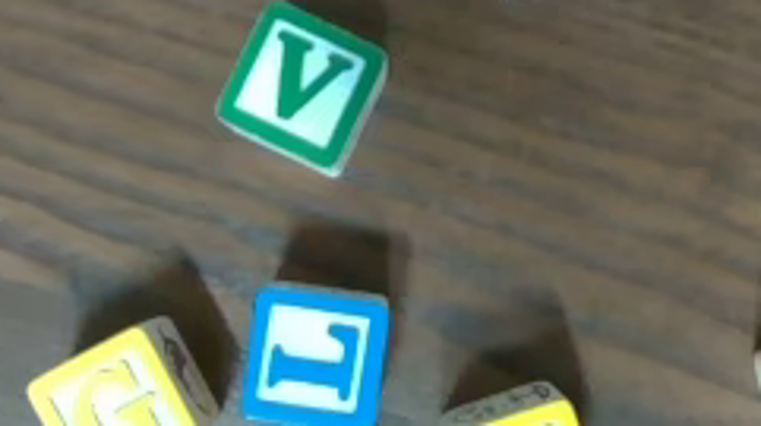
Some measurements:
**Question:** Rotate this picture by 180°. Which side is the green cube at (304, 86) on relative to the yellow block at (108, 392), right or left?
a: left
b: right
**Answer:** a

**Question:** If you traced a finger across the picture starting from its left side, would it hit the green cube at (304, 86) after the yellow block at (108, 392)?
a: no
b: yes
**Answer:** b

